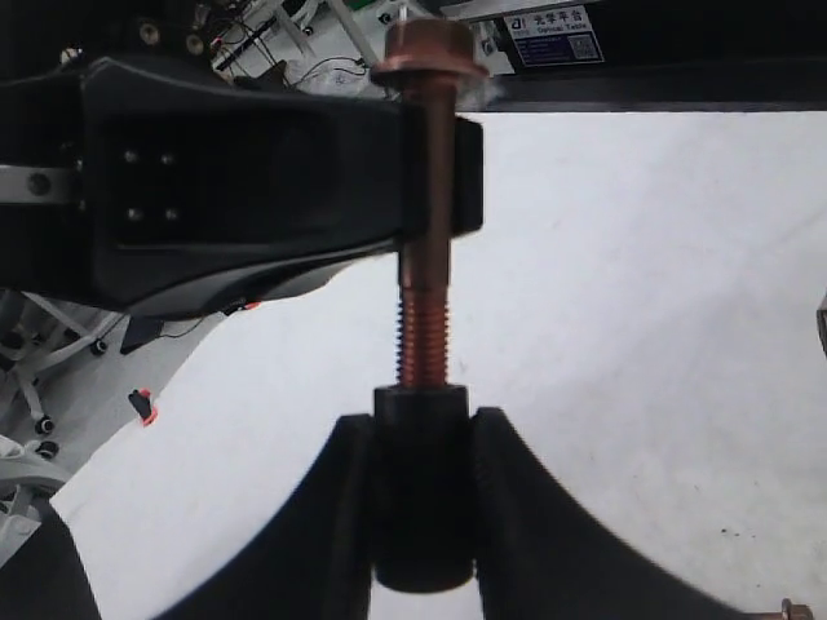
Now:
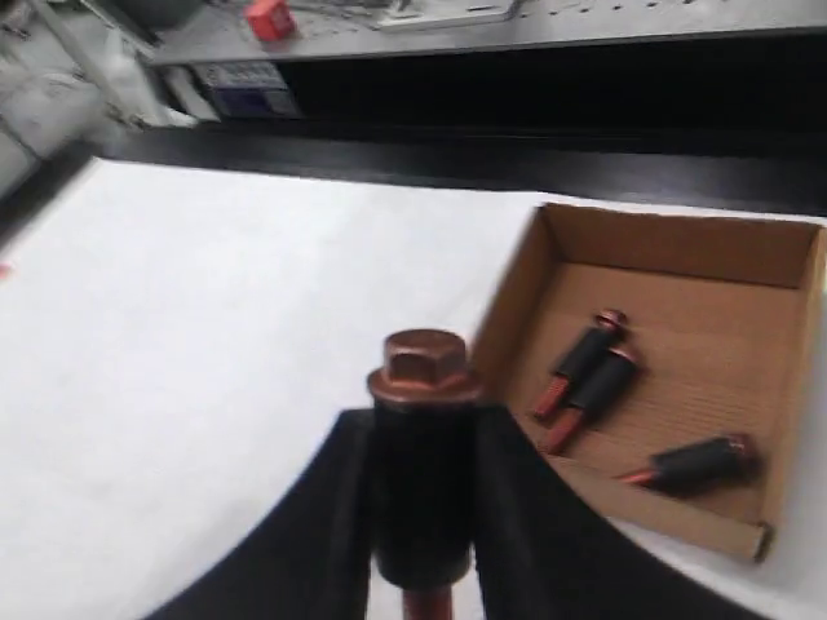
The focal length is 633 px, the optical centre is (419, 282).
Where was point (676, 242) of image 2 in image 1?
out of view
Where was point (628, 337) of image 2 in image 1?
out of view
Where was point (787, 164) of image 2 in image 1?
out of view
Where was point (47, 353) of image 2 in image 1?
hidden
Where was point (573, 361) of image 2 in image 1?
out of view
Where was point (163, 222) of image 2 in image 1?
hidden
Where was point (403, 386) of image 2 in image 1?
moved
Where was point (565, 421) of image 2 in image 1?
out of view
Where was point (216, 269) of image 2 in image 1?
hidden
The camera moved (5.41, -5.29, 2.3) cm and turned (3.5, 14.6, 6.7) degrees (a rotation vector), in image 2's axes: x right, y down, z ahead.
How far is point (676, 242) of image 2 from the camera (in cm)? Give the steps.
Same point in image 1: out of view, so can't triangulate
Estimated depth ≈ 36.9 cm
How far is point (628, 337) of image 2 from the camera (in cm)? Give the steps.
Same point in image 1: out of view, so can't triangulate
Estimated depth ≈ 37.1 cm
